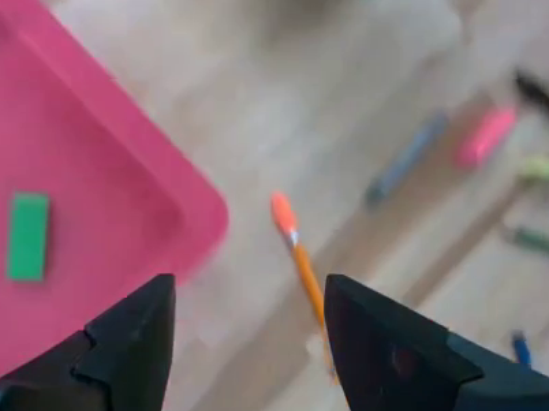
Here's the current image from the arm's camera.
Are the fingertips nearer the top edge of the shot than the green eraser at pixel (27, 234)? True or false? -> False.
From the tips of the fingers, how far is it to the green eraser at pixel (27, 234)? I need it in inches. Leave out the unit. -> 7.5
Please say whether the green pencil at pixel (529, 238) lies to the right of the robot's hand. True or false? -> True.
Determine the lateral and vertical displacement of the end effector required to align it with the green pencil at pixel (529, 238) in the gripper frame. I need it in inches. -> right 9.2, down 3.0
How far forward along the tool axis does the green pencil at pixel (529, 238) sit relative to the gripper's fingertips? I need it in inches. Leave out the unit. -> 8.7
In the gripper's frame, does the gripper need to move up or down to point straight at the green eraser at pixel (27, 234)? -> down
